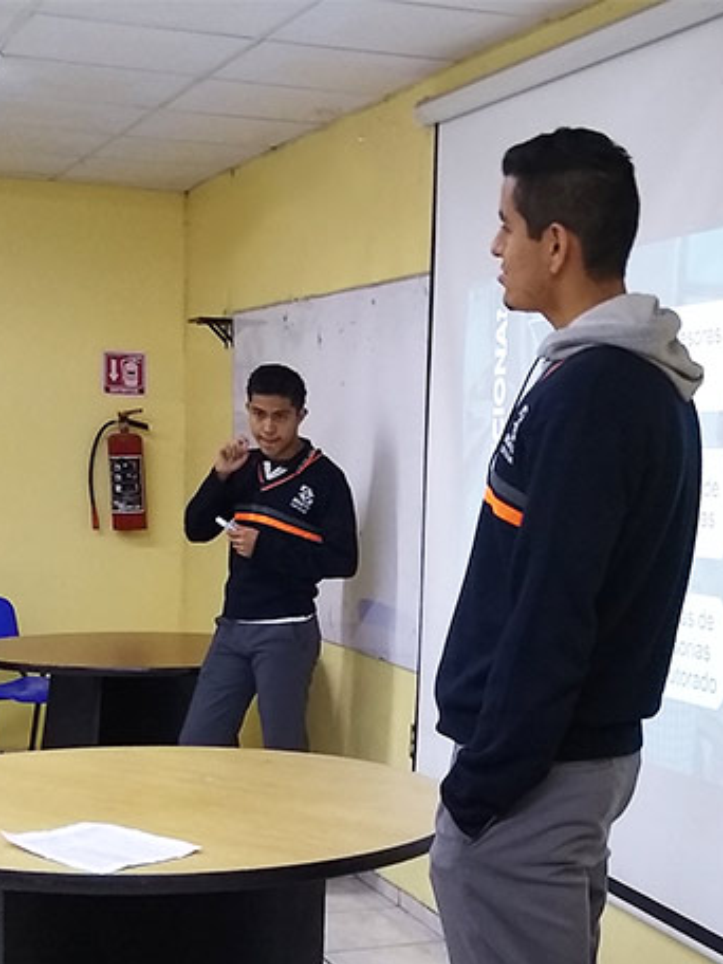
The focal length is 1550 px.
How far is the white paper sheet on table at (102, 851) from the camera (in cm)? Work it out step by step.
Edge pixels: (16, 848), (198, 848)
Actual span: about 30.0 cm
Span in the image = 198 - 16 = 182 px
Depth = focal length * actual span / span in the image = 1550 * 30.0 / 182 = 255.5 cm
